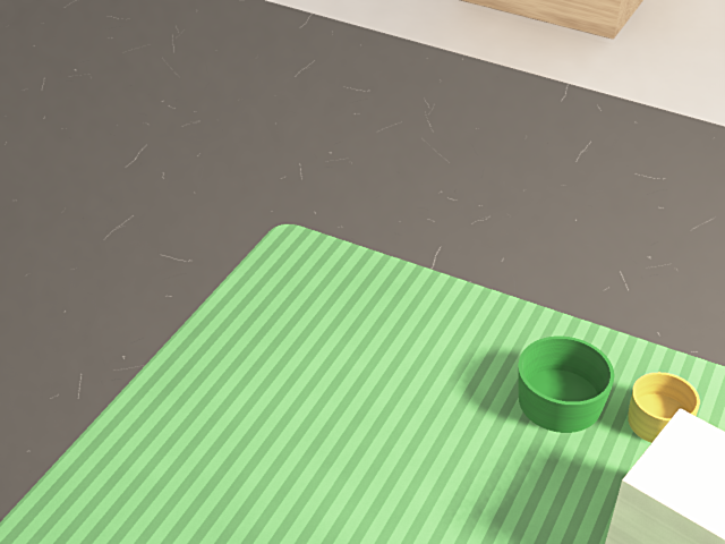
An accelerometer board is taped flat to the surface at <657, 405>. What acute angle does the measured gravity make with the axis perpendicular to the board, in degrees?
~0 degrees
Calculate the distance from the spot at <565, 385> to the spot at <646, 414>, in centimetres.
~5 centimeters
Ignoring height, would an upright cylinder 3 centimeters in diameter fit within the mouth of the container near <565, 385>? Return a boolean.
true
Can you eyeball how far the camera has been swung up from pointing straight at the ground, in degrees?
~49 degrees
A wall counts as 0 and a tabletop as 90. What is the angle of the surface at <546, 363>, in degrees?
~7 degrees
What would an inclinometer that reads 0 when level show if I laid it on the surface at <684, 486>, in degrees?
~0 degrees
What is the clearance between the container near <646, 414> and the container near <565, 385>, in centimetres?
~1 centimeter
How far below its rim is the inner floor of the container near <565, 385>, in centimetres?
~2 centimeters
